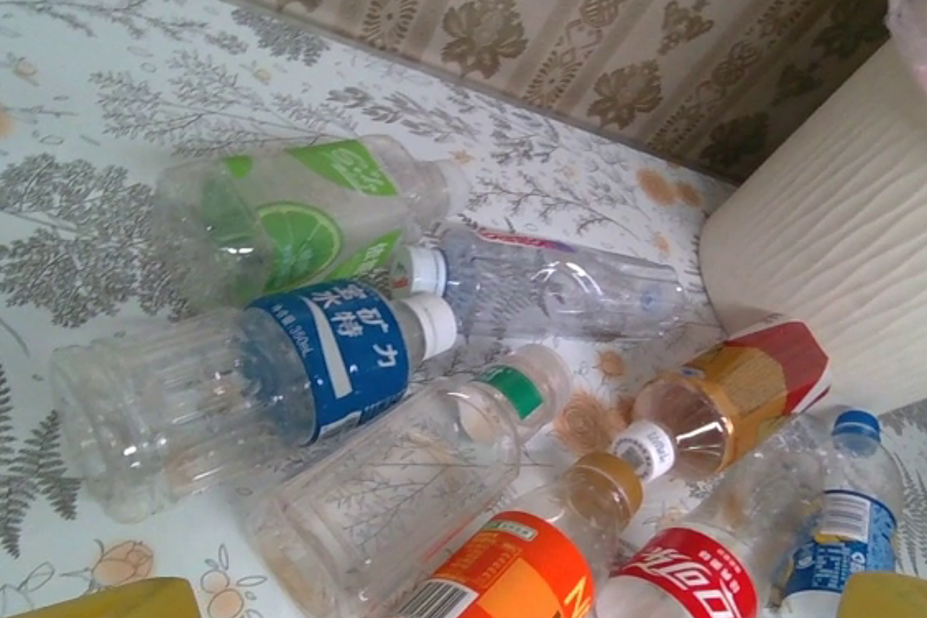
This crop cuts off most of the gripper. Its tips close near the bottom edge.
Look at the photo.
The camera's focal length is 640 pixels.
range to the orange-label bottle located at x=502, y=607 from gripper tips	148 mm
